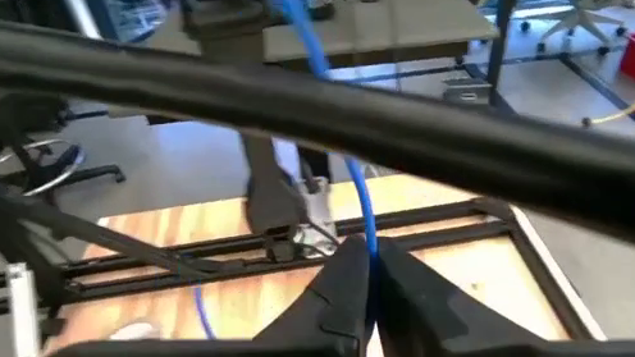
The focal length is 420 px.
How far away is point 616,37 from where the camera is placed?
2.795 metres

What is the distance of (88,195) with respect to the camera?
2.059 meters

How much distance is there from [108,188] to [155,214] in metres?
1.487

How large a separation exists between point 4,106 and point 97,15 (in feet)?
5.072

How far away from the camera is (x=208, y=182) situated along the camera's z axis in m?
2.051

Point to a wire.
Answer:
[369,218]

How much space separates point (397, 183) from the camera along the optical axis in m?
0.777

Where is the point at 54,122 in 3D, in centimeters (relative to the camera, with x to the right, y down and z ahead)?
(-159.2, -34.0, 254.3)

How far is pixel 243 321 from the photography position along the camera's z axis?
0.599 meters

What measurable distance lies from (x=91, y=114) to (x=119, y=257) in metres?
2.349

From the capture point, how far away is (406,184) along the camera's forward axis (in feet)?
2.526

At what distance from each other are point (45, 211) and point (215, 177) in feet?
5.053

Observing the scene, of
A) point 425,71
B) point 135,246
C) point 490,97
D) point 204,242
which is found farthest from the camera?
point 425,71

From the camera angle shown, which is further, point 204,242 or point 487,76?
point 487,76

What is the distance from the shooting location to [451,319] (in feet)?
0.205

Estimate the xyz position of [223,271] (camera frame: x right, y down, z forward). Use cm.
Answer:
(-14.7, 14.7, 65.3)

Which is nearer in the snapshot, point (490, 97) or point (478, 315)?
point (478, 315)

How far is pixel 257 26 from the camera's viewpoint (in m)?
0.421
